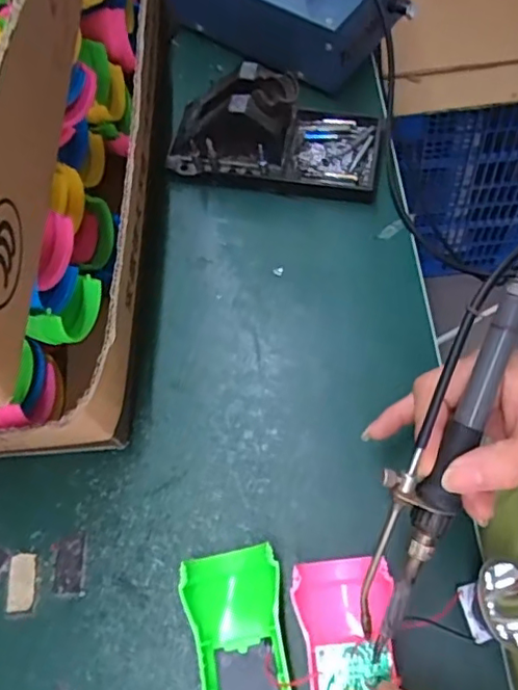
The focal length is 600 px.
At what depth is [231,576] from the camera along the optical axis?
348mm

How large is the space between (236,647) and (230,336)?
0.605ft

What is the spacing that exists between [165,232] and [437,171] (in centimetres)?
62.9

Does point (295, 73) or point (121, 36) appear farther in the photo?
point (295, 73)

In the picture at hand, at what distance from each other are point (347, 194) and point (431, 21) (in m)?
0.583

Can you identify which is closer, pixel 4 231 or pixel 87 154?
pixel 4 231

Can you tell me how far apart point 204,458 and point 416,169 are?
70.3cm

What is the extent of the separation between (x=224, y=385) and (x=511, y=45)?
0.748m

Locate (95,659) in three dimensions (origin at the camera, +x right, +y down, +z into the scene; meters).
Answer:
(-0.087, 0.168, 0.346)

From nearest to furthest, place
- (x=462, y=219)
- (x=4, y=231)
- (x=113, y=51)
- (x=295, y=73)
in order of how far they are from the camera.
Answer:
(x=4, y=231) → (x=113, y=51) → (x=295, y=73) → (x=462, y=219)

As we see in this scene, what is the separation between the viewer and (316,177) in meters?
0.444

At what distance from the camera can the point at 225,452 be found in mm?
382

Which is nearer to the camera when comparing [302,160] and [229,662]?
[229,662]

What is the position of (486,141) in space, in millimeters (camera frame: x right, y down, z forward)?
(335, -299, 847)

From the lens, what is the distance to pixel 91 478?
1.259 feet

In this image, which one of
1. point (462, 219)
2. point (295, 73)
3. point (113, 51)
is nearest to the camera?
point (113, 51)

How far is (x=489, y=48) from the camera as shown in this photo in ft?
2.795

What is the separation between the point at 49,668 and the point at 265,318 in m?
0.234

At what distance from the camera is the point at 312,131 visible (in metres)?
0.459

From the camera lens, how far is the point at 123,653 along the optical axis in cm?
34.5

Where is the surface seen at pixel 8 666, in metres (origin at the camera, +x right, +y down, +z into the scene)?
(-0.133, 0.171, 0.347)

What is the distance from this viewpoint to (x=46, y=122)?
0.302 metres

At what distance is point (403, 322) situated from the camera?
40.5 centimetres
